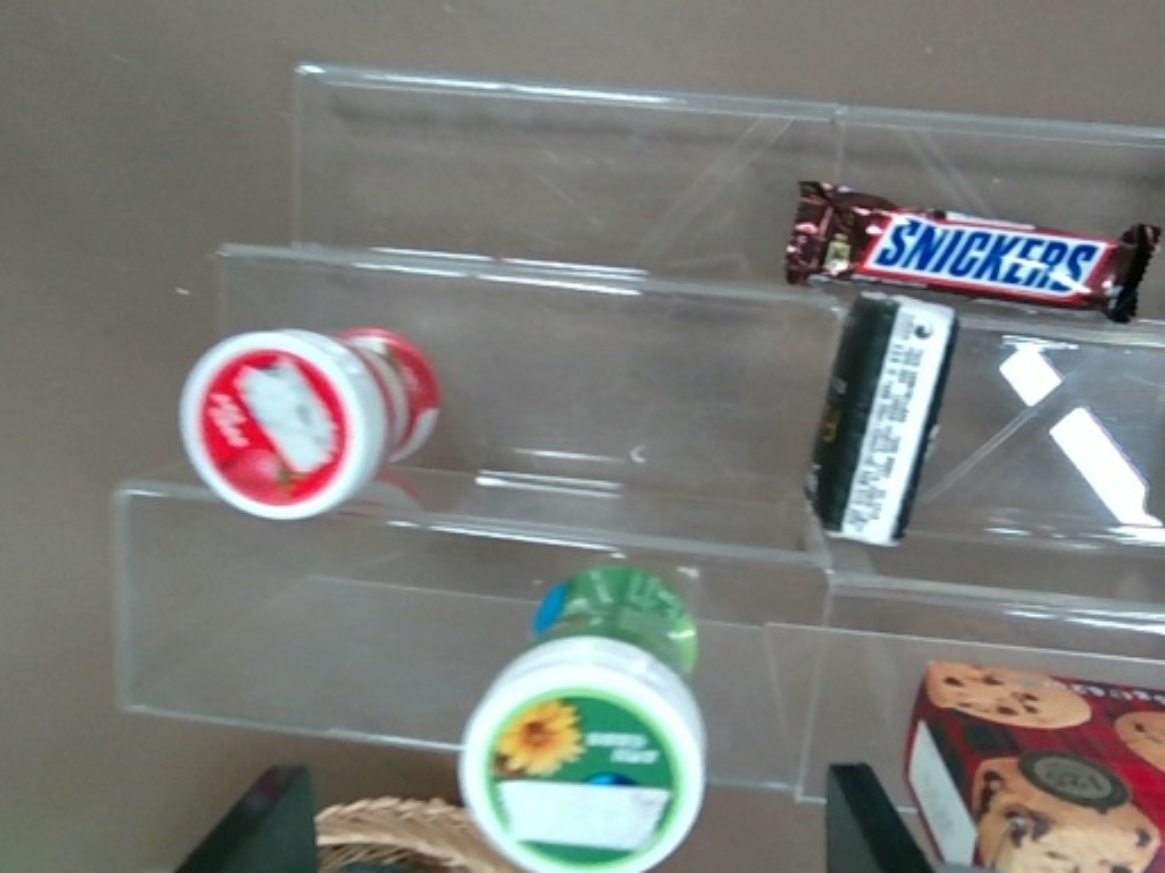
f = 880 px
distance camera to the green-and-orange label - 0.196 meters
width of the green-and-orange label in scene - 0.043 meters
